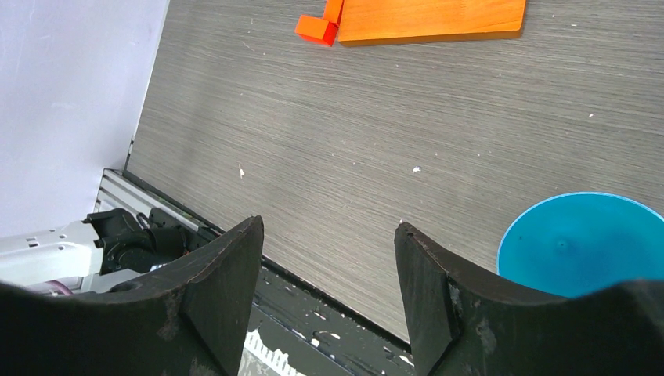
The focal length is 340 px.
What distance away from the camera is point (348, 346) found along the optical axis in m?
0.424

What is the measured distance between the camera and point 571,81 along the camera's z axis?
1.058ft

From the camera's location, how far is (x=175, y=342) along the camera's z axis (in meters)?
0.068

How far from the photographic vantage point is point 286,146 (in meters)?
0.493

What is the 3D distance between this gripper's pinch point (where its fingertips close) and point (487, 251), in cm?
26.5

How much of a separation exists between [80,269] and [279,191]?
0.910 ft

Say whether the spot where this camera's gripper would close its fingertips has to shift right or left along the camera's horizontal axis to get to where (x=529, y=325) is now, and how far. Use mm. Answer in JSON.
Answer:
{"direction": "right", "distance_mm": 32}

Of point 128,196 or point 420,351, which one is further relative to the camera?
point 128,196

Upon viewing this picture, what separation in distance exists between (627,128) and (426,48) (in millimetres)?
213

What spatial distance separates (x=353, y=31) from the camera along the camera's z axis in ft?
1.397

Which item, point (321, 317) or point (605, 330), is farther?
point (321, 317)

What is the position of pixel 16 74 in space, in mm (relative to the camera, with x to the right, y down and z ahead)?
(-548, -199, 581)

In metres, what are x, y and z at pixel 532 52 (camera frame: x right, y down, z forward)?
(0.201, -0.138, 0.341)

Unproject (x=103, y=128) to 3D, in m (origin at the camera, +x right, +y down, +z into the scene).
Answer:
(-0.494, -0.129, 0.719)

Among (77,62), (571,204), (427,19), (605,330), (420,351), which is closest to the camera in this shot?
(605,330)

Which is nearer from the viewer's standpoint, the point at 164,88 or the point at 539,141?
the point at 539,141

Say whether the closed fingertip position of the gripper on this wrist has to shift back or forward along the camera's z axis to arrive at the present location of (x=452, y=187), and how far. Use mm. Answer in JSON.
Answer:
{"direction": "forward", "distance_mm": 224}

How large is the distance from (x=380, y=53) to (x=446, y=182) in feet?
0.601

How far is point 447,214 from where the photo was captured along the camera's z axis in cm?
37.4

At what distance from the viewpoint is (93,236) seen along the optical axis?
0.450 metres

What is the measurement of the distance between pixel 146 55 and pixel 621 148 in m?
0.812

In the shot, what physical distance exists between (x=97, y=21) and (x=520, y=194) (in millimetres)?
787

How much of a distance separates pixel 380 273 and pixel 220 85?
16.05 inches

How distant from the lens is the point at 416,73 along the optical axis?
0.401 metres

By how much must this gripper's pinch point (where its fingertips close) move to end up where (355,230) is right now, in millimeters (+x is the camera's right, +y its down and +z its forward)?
(30, 36, 281)

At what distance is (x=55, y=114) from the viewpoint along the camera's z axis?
2.113 ft

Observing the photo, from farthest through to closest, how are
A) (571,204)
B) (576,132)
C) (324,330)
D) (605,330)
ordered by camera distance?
(324,330) → (576,132) → (571,204) → (605,330)
